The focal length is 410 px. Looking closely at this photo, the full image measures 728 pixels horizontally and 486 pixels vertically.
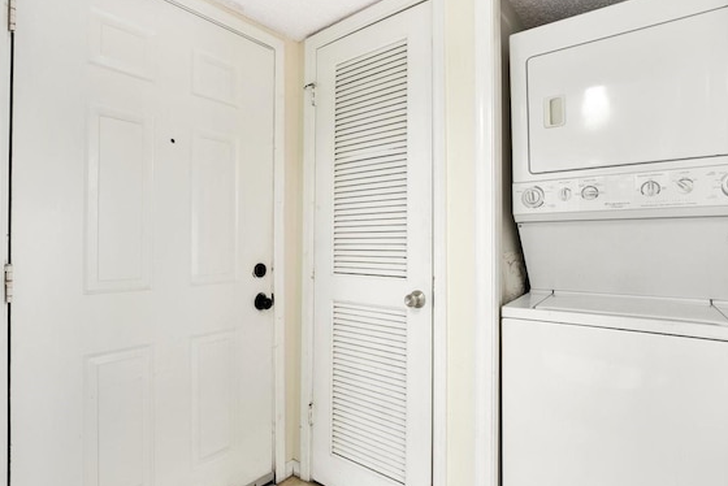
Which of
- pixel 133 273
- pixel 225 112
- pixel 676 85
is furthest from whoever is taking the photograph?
pixel 225 112

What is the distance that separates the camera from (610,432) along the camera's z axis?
1182mm

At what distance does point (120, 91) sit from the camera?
148 cm

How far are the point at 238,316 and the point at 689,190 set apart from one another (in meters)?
1.75

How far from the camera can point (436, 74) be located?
1617 millimetres

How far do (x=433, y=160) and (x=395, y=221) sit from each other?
0.30 metres

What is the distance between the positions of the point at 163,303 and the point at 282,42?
4.59ft

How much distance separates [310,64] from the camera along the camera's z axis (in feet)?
6.83

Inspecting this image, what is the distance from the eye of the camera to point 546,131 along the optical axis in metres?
1.43

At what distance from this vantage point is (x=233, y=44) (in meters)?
1.85

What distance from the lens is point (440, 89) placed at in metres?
1.61

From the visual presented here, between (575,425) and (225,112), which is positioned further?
(225,112)

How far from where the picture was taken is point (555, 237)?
4.89 feet

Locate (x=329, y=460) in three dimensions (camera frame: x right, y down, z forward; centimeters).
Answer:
(-17, 105, 197)

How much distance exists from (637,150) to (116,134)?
5.83 feet

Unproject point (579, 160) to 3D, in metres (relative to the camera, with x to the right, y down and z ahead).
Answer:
(0.72, -0.28, 1.37)

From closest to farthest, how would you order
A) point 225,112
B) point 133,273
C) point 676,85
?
point 676,85 < point 133,273 < point 225,112

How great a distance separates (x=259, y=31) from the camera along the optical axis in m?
1.95

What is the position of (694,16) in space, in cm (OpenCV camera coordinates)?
(97, -66, 119)

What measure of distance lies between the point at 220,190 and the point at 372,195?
0.68 metres

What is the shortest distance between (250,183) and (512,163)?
1163 millimetres

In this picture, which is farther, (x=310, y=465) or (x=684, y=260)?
(x=310, y=465)

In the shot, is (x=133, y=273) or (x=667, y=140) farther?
(x=133, y=273)
